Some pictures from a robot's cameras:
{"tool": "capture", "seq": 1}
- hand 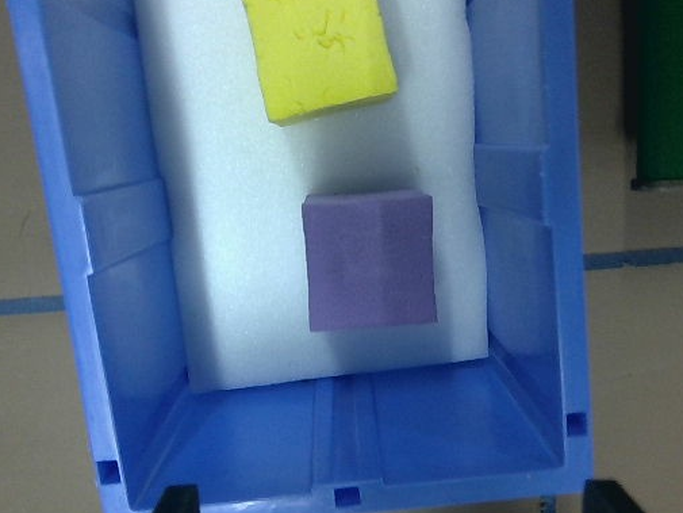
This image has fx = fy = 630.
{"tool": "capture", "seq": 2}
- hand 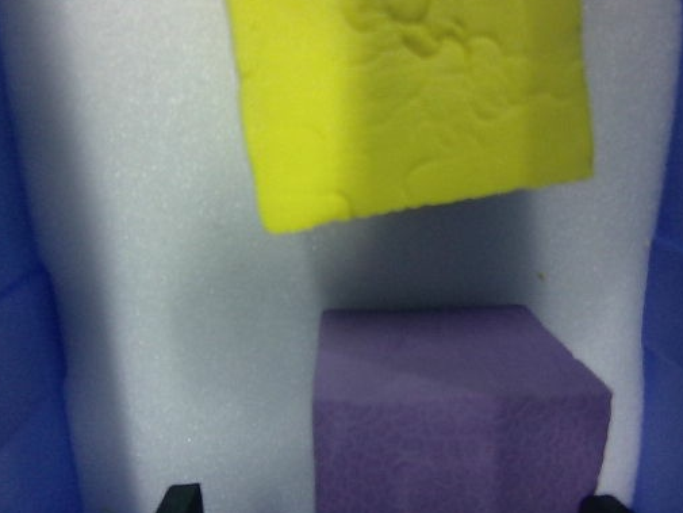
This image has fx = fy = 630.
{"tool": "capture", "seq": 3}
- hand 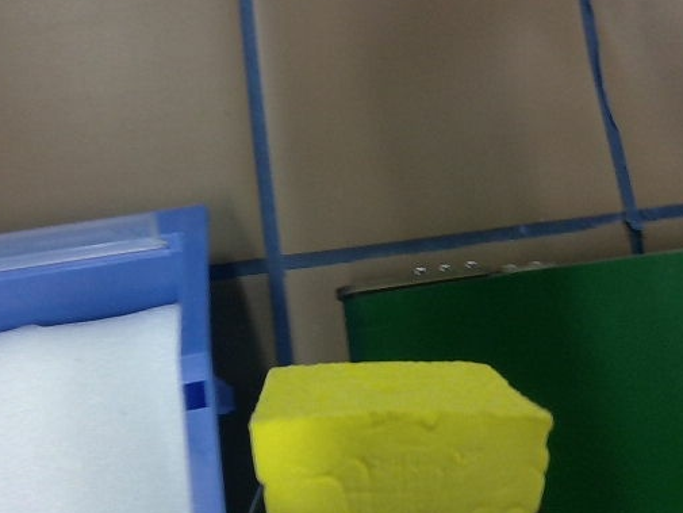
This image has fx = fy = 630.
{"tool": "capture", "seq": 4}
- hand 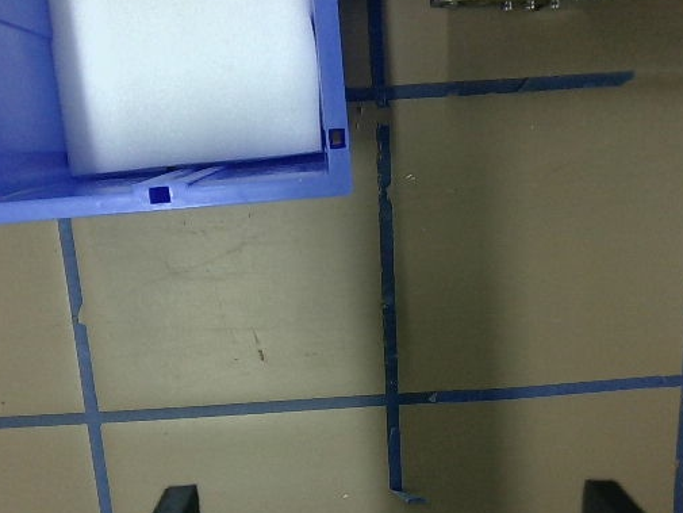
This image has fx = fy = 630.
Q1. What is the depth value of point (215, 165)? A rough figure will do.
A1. Around 44cm

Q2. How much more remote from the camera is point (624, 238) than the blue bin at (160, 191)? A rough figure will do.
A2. Around 14cm

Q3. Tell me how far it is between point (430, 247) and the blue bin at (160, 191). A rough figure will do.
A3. Around 22cm

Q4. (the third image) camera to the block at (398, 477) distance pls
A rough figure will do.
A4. Around 14cm

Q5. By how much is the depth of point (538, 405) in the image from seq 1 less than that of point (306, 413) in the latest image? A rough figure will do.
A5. 24cm

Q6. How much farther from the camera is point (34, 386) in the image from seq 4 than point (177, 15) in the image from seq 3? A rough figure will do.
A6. 11cm

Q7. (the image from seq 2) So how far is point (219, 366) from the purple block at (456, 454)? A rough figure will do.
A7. Around 9cm

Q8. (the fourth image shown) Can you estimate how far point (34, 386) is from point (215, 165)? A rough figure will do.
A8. Around 24cm

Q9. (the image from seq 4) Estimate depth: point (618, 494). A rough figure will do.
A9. Around 13cm

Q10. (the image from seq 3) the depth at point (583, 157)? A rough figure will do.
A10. Around 41cm

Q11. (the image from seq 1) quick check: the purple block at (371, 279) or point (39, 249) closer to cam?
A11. The purple block at (371, 279)

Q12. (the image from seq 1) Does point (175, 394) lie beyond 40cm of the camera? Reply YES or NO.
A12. NO

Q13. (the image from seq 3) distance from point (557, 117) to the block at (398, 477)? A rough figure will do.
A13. Around 33cm

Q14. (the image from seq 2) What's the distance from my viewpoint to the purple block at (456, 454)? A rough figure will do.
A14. Around 13cm

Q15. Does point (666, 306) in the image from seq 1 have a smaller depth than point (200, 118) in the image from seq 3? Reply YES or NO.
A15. YES

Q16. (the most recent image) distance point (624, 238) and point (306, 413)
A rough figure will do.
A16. Around 28cm

